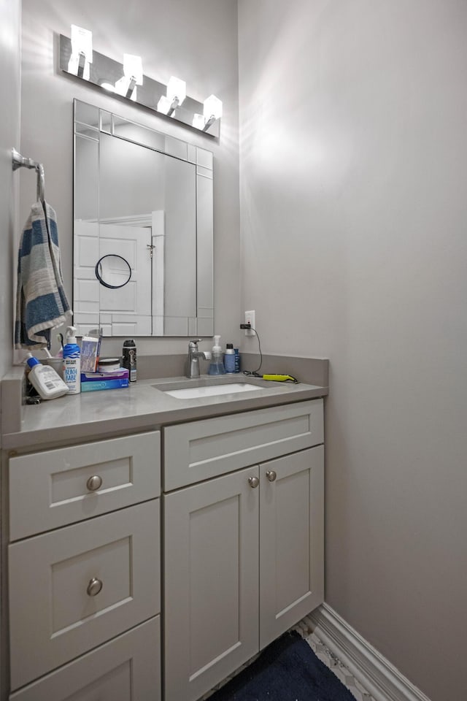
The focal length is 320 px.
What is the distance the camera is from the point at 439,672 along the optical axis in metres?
0.86

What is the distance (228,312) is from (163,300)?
362 millimetres

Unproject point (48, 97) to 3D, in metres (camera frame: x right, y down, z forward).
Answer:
(-0.67, -0.92, 1.16)

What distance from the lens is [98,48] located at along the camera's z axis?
128cm

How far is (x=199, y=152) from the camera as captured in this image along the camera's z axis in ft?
5.04

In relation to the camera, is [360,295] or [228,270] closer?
[360,295]

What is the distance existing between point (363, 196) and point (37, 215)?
1.01 meters

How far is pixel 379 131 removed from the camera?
3.30 feet

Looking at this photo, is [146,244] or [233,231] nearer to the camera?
[146,244]

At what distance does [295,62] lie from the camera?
1.34 meters

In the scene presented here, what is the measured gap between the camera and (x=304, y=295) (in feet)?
4.28

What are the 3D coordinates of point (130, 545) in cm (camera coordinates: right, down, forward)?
(-25, 46, 76)

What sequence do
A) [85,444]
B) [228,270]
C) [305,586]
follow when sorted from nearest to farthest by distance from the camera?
[85,444] → [305,586] → [228,270]

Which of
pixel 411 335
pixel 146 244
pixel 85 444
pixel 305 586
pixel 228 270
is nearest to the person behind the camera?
pixel 85 444

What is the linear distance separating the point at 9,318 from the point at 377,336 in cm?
110

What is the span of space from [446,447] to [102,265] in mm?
1312

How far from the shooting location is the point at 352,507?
3.63ft

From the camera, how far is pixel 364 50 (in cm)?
105

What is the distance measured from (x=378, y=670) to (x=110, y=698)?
0.79 metres

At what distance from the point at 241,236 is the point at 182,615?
157 centimetres

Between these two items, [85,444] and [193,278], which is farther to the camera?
[193,278]

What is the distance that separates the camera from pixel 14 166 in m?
0.88

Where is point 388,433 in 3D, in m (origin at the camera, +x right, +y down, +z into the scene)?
(0.49, 0.26, 1.00)
